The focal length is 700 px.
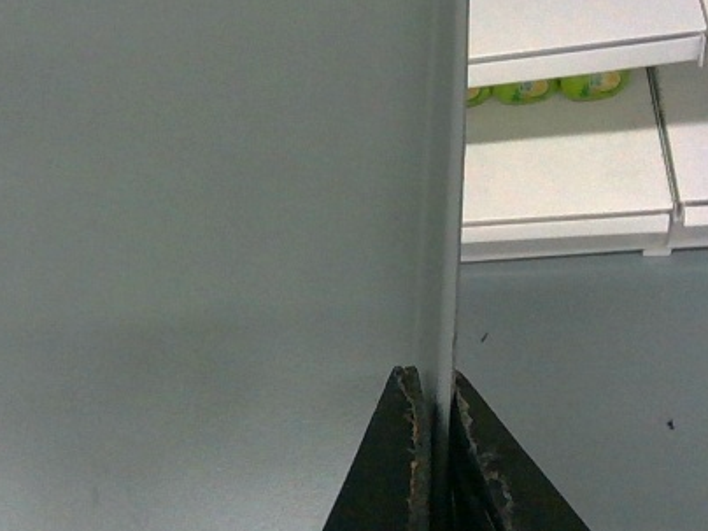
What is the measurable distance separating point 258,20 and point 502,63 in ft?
2.281

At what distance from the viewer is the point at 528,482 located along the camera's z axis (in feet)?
0.252

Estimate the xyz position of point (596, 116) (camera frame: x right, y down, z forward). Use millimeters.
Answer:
(328, -202, 942)

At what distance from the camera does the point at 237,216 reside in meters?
0.128

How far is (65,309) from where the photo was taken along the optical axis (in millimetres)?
131

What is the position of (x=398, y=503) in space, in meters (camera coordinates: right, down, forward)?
(0.005, 0.024, 0.073)

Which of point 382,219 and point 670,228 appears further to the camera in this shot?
point 670,228

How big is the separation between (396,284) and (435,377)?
2.1cm

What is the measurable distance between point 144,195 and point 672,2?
30.68 inches

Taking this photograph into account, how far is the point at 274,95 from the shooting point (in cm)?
13.7

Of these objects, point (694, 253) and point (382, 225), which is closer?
point (382, 225)

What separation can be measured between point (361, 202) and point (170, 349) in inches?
1.62

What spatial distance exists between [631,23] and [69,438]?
783 mm

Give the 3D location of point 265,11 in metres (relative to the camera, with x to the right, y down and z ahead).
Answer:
(-0.019, -0.054, 0.148)

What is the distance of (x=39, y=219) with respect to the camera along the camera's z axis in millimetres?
143

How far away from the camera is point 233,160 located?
134 mm

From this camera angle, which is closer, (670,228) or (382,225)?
(382,225)

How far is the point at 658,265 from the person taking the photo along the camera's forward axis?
96.2 cm

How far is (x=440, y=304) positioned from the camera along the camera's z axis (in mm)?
103

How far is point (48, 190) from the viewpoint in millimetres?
146
